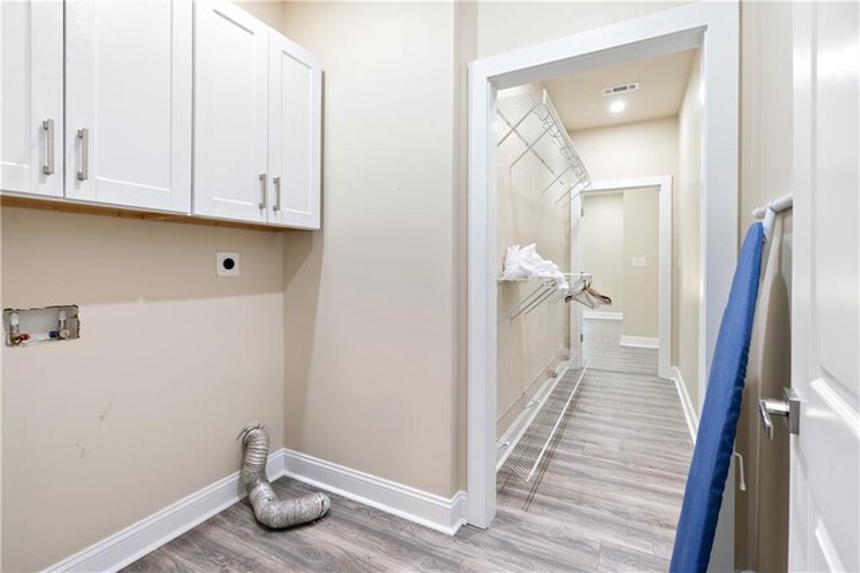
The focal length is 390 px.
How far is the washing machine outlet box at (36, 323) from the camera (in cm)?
139.0
